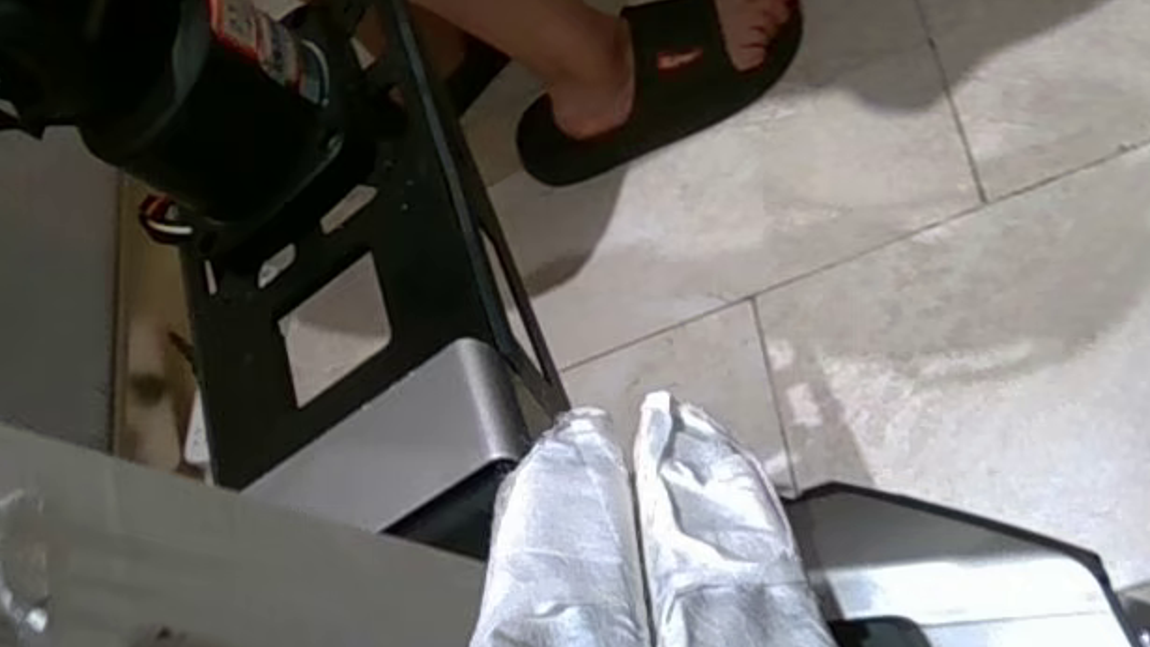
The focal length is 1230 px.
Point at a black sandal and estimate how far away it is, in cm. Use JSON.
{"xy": [694, 90], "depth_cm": 127.5}
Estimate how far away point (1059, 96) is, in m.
1.107
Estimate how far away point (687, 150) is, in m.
1.322
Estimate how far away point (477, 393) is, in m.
0.475
